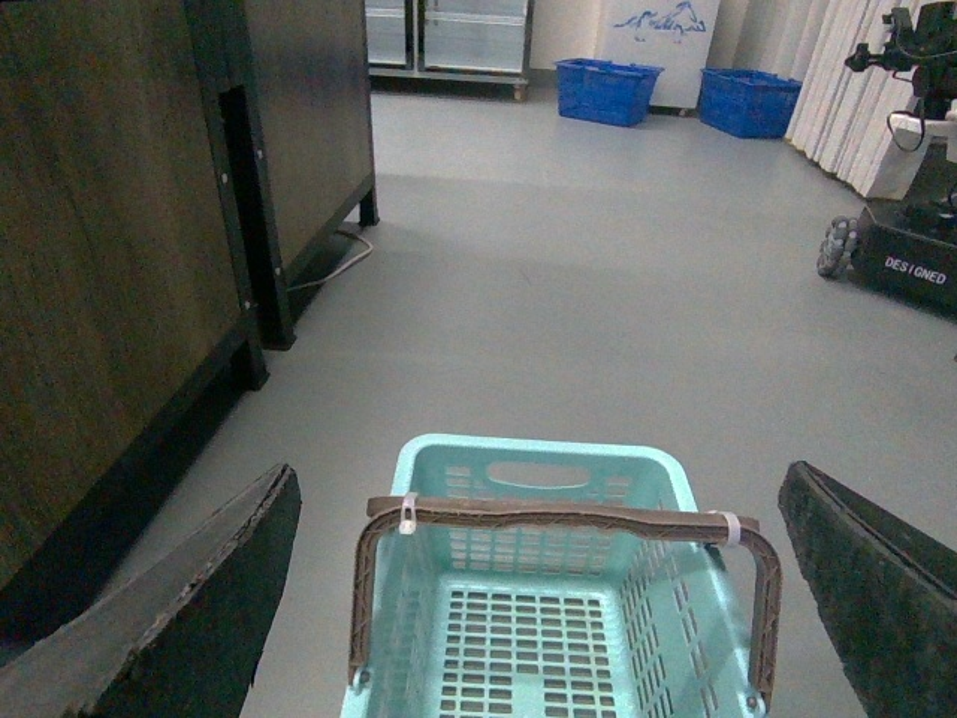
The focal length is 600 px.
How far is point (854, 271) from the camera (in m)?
1.492
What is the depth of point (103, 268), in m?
0.628
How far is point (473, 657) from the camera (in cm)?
62.6
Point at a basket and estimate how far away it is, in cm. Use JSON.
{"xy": [516, 605], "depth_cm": 67.4}
